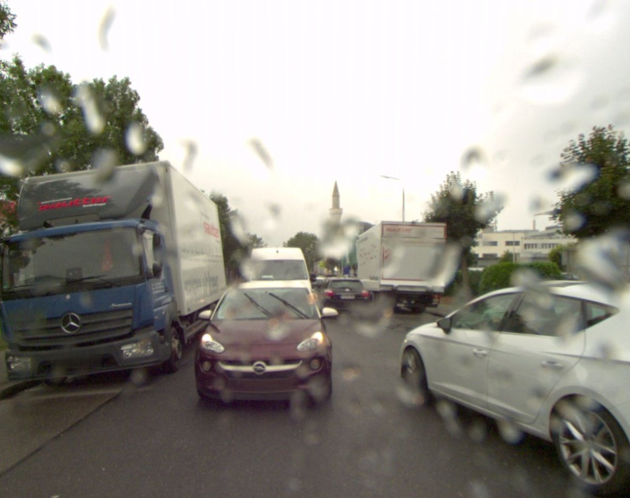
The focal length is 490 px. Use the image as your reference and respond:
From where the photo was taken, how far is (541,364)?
3.83 m

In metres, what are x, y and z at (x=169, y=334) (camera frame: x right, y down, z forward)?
(-2.58, 1.50, 8.22)

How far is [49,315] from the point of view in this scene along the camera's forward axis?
6.39 m

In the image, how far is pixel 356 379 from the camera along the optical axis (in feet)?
25.2

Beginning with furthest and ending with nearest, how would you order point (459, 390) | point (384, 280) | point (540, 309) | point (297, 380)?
point (384, 280) → point (297, 380) → point (459, 390) → point (540, 309)

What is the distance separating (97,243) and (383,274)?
13189 mm

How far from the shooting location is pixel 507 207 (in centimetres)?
2894

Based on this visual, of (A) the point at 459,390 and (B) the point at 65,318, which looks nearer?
(A) the point at 459,390

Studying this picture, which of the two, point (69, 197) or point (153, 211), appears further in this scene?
point (153, 211)

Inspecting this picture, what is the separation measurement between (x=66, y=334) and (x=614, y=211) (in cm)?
1650

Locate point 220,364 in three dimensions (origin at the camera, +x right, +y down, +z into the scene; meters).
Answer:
(-1.12, 1.35, 5.46)

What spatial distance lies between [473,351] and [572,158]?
15461mm

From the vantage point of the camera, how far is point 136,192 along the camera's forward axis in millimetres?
7488

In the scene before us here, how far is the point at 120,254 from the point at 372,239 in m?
14.7

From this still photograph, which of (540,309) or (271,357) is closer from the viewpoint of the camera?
(540,309)

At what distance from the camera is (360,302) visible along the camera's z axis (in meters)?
17.6

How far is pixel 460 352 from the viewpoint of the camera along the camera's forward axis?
4.84m

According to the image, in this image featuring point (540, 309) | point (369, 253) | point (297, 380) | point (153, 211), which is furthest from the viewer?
point (369, 253)

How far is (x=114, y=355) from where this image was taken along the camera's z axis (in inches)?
252

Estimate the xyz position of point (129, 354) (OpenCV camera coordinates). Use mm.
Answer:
(-2619, 1469, 6482)

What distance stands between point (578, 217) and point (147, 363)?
51.5 feet

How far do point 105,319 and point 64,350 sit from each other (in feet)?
2.37

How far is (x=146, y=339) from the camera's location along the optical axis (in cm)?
665
